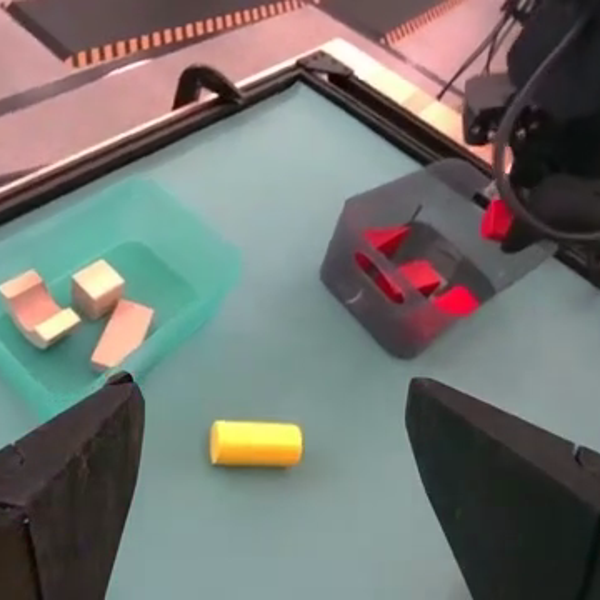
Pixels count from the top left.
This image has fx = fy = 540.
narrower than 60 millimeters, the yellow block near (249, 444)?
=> Yes.
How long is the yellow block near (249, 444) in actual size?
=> 65 millimeters.
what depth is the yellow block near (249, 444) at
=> 371 millimeters.
